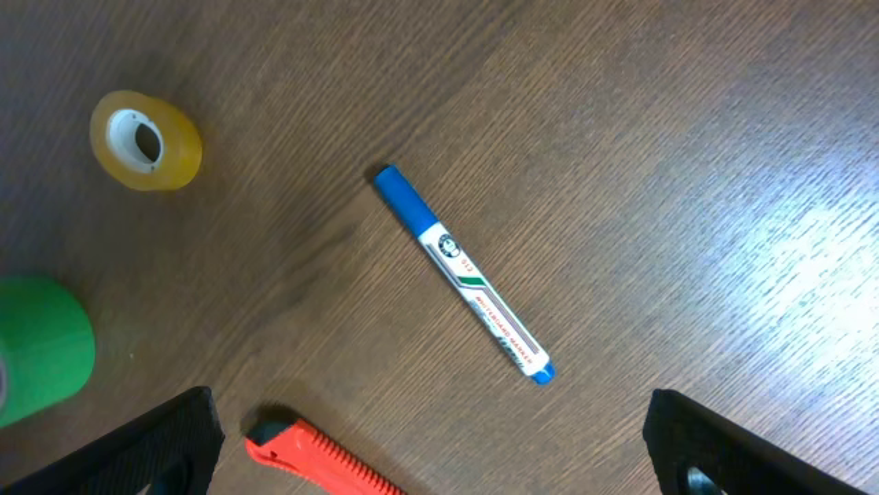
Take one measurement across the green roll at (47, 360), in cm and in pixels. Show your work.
True size ~ 7.9 cm
Edge pixels: (47, 279), (47, 406)
Size in pixels = 406 - 279 = 127 px
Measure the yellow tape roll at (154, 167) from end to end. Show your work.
True size ~ 6.0 cm
Edge pixels: (91, 140), (199, 140)
Size in pixels = 199 - 91 = 108 px
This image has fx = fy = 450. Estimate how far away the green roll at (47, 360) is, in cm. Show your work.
Depth = focal length * true size / size in pixels = 450 * 7.9 / 127 = 28.0 cm
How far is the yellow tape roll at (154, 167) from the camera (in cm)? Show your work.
Depth = focal length * true size / size in pixels = 450 * 6.0 / 108 = 25.0 cm
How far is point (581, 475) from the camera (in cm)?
24.9
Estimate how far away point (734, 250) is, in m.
0.221
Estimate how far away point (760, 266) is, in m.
0.220
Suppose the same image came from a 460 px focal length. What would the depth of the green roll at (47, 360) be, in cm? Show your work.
Depth = focal length * true size / size in pixels = 460 * 7.9 / 127 = 28.6 cm
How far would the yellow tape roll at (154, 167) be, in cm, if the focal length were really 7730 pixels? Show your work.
Depth = focal length * true size / size in pixels = 7730 * 6.0 / 108 = 429.4 cm
